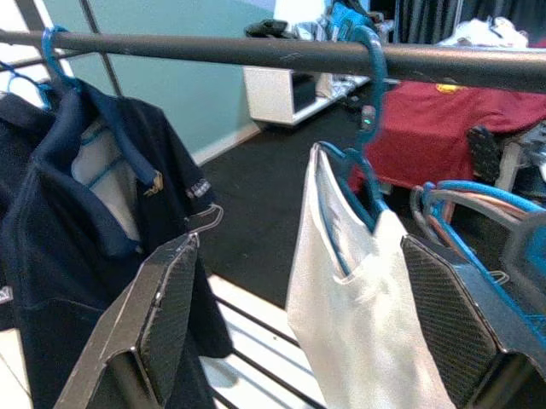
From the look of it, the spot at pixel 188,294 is 3.7 inches from the camera.
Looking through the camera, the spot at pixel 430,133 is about 44.3 inches away.
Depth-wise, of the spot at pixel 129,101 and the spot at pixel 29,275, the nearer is the spot at pixel 29,275.
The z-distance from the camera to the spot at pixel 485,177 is 39.6 inches.
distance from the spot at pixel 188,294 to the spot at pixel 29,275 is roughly 12.2 inches
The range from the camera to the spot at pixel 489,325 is 2.7 inches.
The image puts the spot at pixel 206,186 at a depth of 25.0 inches.
